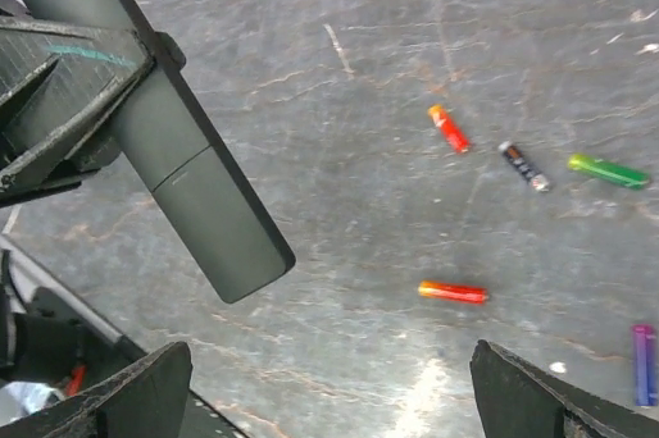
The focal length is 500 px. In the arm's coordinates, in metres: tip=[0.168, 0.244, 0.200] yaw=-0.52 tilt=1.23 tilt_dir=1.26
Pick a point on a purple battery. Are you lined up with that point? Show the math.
Purple battery: at (644, 334)
Where the gripper would land if it went straight down: (485, 396)
Gap right in the image ≈ 0.089 m
Gap up in the image ≈ 0.028 m
Image right, in the arm's axes = (cos(yaw), sin(yaw)) = (cos(-0.52), sin(-0.52)) = (0.868, -0.497)
Image up, in the arm's axes = (-sin(yaw), cos(yaw)) = (0.497, 0.868)
Move = gap right × image right + gap up × image up = 0.089 × (0.868, -0.497) + 0.028 × (0.497, 0.868) = (0.091, -0.020) m
Target = tip + move = (0.168, 0.244) + (0.091, -0.020) = (0.259, 0.224) m
Distance to move = √(0.091² + (-0.020)²) = 0.093 m
Lined up (within 0.02 m)? 0.093 ≥ 0.02, so no
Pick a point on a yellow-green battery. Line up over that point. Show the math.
Yellow-green battery: at (585, 164)
Where the gripper would land if it went straight down: (485, 396)
Gap right in the image ≈ 0.075 m
Gap up in the image ≈ 0.132 m
Image right, in the arm's axes = (cos(yaw), sin(yaw)) = (cos(-0.52), sin(-0.52)) = (0.868, -0.497)
Image up, in the arm's axes = (-sin(yaw), cos(yaw)) = (0.497, 0.868)
Move = gap right × image right + gap up × image up = 0.075 × (0.868, -0.497) + 0.132 × (0.497, 0.868) = (0.131, 0.077) m
Target = tip + move = (0.168, 0.244) + (0.131, 0.077) = (0.299, 0.321) m
Distance to move = √(0.131² + 0.077²) = 0.152 m
Lined up already (within 0.02 m)? 0.152 ≥ 0.02, so no
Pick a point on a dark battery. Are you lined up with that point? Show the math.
Dark battery: at (513, 155)
Where the gripper would land if it went straight down: (485, 396)
Gap right in the image ≈ 0.035 m
Gap up in the image ≈ 0.149 m
Image right, in the arm's axes = (cos(yaw), sin(yaw)) = (cos(-0.52), sin(-0.52)) = (0.868, -0.497)
Image up, in the arm's axes = (-sin(yaw), cos(yaw)) = (0.497, 0.868)
Move = gap right × image right + gap up × image up = 0.035 × (0.868, -0.497) + 0.149 × (0.497, 0.868) = (0.104, 0.112) m
Target = tip + move = (0.168, 0.244) + (0.104, 0.112) = (0.272, 0.356) m
Distance to move = √(0.104² + 0.112²) = 0.153 m
Lined up (within 0.02 m)? 0.153 ≥ 0.02, so no
